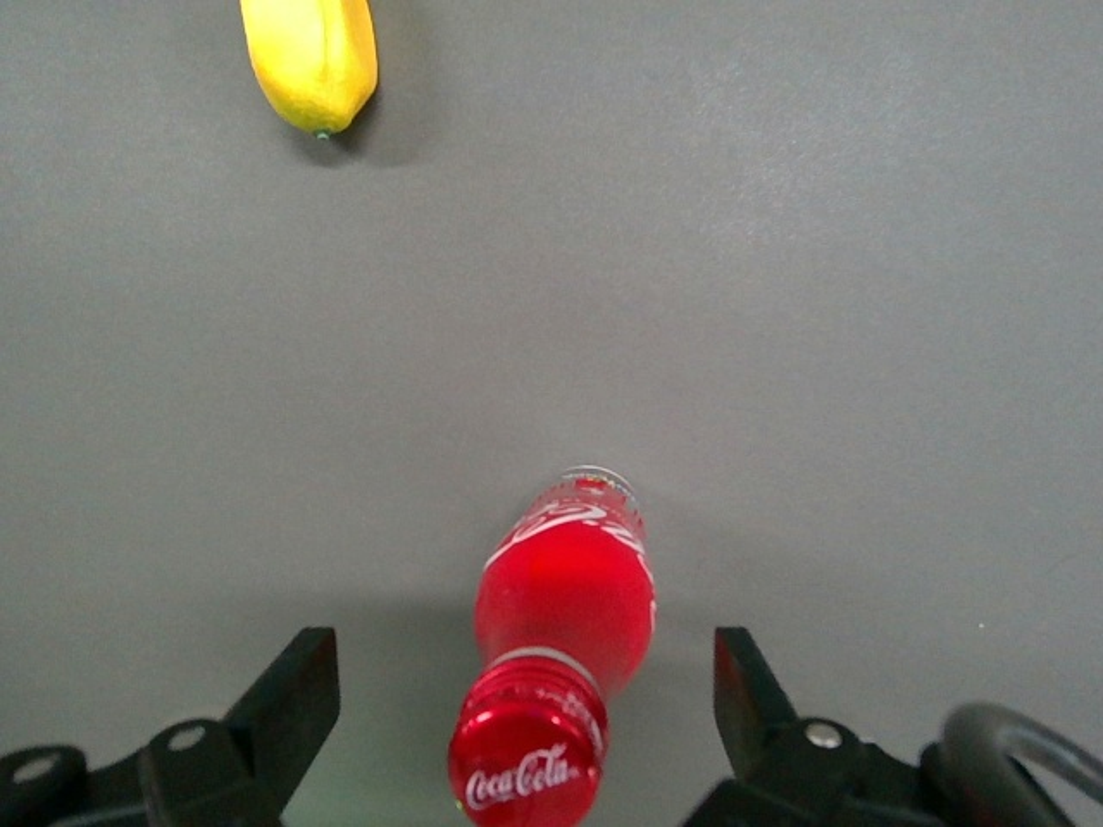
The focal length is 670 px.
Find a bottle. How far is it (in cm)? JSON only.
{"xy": [564, 603], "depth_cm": 14.4}
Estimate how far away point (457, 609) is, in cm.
30.2
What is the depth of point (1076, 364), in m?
0.279
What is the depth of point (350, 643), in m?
0.306
